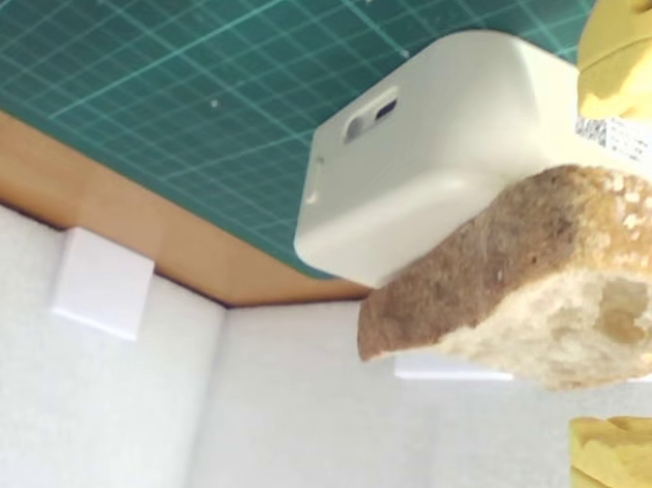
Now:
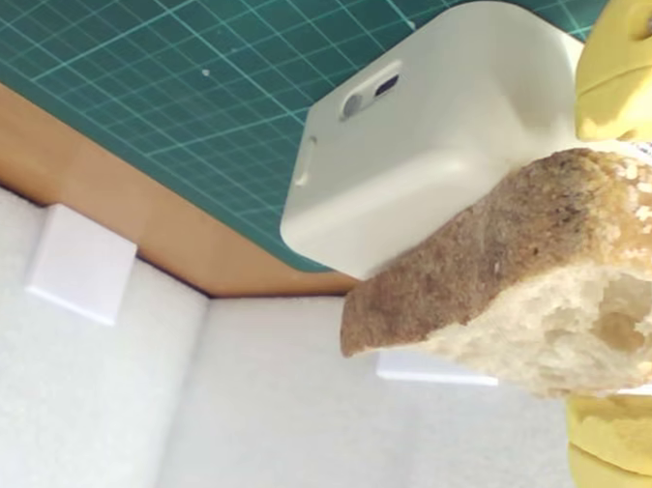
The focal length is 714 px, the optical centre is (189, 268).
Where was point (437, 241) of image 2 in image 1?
[444, 251]
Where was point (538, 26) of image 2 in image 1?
[524, 50]
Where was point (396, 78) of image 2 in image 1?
[394, 102]
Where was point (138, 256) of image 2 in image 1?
[156, 272]
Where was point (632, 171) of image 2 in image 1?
[618, 183]
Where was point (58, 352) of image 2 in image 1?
[84, 369]
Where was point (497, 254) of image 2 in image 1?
[499, 263]
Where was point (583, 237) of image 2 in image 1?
[576, 246]
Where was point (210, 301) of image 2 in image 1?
[227, 311]
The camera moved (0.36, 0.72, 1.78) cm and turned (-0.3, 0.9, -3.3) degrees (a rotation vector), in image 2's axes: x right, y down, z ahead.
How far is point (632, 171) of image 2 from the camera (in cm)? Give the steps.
Same point in image 1: (618, 183)
Lens distortion: too large to triangulate
Estimated depth: about 18.4 cm
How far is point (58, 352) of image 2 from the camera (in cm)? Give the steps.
Same point in image 1: (84, 369)
Lens distortion: small
Without the rotation = (84, 369) rotated by (0.3, -0.9, 3.3) degrees = (67, 359)
Shift in x = 67 - 58 = 9 px, too small to triangulate
Estimated depth: about 51.9 cm
